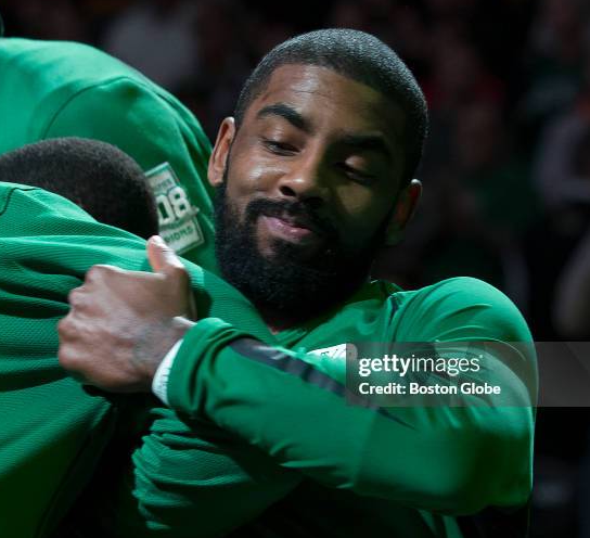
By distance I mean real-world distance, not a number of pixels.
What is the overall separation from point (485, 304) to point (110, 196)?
753 millimetres

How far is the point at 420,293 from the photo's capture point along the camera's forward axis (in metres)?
3.36

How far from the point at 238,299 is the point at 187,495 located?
330mm

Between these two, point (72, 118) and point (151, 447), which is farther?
point (72, 118)

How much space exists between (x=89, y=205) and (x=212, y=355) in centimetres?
86

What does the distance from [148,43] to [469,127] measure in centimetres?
219

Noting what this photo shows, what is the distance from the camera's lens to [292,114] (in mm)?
3504

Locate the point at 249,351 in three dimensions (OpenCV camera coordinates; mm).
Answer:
(-52, 97, 2832)

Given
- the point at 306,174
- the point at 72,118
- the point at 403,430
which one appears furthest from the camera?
the point at 72,118

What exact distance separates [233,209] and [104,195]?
20cm

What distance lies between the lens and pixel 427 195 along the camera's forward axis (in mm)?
8729

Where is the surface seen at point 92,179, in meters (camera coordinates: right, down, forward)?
(-0.30, -0.13, 3.65)

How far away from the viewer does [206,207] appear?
4.90 meters

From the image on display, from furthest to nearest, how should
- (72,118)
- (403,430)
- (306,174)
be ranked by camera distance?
(72,118) → (306,174) → (403,430)

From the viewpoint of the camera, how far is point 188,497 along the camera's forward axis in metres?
2.91

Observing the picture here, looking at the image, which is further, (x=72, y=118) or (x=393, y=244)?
(x=72, y=118)

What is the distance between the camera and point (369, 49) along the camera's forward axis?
3.58 m

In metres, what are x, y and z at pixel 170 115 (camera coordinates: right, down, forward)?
(-0.25, -0.31, 4.95)

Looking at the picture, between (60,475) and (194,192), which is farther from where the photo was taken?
(194,192)

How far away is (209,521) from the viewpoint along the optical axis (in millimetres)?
2933

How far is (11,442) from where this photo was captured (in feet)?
9.56

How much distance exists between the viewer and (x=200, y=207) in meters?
4.86

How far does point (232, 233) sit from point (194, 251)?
1038mm
